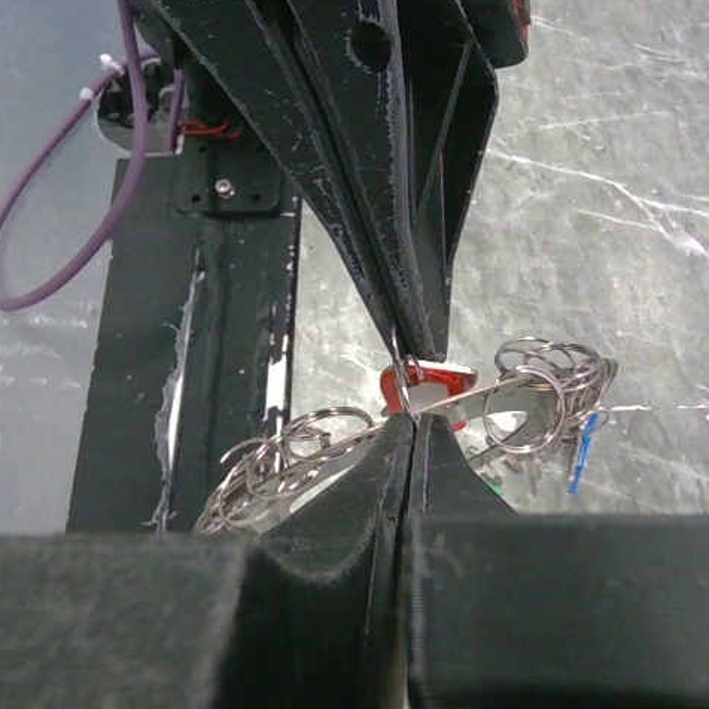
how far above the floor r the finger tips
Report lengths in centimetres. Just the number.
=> 23.0
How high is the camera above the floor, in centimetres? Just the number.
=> 37.6
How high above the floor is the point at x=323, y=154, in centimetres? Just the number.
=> 26.4
